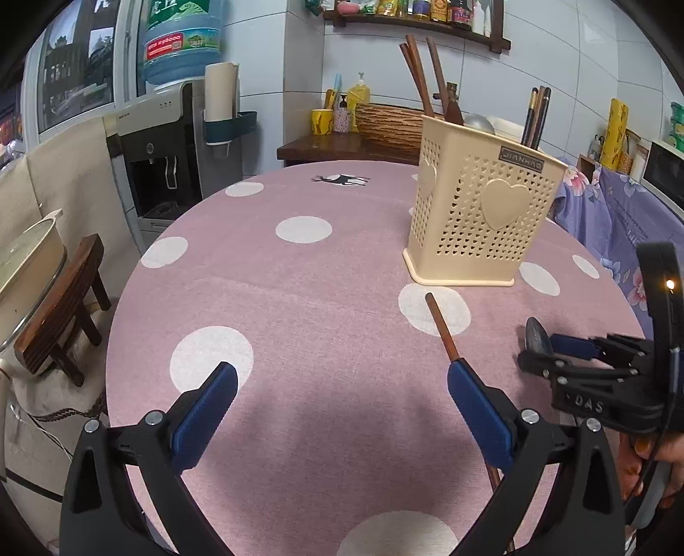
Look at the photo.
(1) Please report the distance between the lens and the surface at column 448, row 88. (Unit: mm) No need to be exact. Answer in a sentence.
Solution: The surface at column 448, row 88 has a depth from the camera of 731 mm.
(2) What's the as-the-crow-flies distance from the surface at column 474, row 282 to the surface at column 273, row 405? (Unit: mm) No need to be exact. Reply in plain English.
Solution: Straight-line distance, the surface at column 474, row 282 to the surface at column 273, row 405: 223 mm.
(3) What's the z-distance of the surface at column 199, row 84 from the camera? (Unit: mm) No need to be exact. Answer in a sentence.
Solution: In this image, the depth of the surface at column 199, row 84 is roughly 442 mm.
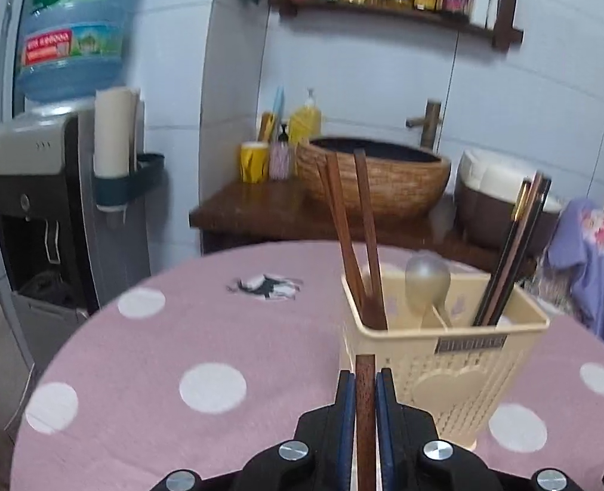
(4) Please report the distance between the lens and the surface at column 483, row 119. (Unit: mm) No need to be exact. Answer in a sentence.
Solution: The surface at column 483, row 119 has a depth from the camera of 1008 mm.
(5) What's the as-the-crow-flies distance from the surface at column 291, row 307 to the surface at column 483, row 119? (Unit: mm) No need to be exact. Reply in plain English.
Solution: Straight-line distance, the surface at column 291, row 307 to the surface at column 483, row 119: 921 mm.
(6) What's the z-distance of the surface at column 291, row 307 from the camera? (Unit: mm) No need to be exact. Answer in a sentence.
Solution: In this image, the depth of the surface at column 291, row 307 is roughly 482 mm.
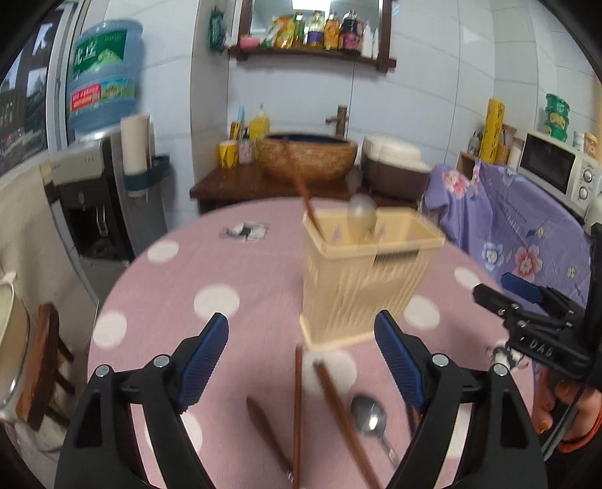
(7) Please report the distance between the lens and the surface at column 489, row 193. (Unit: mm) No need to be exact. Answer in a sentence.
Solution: The surface at column 489, row 193 has a depth from the camera of 795 mm.
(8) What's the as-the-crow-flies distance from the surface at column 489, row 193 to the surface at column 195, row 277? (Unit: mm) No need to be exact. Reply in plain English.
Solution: Straight-line distance, the surface at column 489, row 193 to the surface at column 195, row 277: 1201 mm.
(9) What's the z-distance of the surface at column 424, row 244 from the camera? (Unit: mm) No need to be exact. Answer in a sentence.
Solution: In this image, the depth of the surface at column 424, row 244 is roughly 199 mm.
